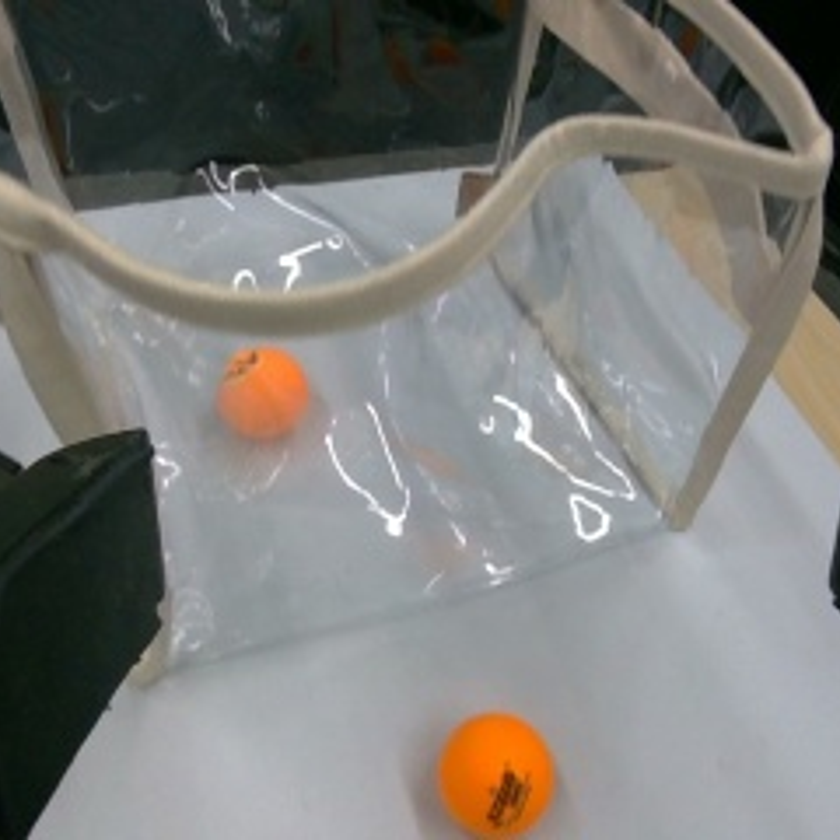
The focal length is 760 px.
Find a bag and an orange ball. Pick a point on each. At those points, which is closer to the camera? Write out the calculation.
Bag: pixel (523, 274), depth ~ 44.2 cm
Orange ball: pixel (498, 778), depth ~ 24.7 cm
Compare the depths: 24.7 < 44.2
Answer: orange ball
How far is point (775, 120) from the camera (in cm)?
20.8
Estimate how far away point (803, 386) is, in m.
0.45
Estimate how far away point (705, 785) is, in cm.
28.7
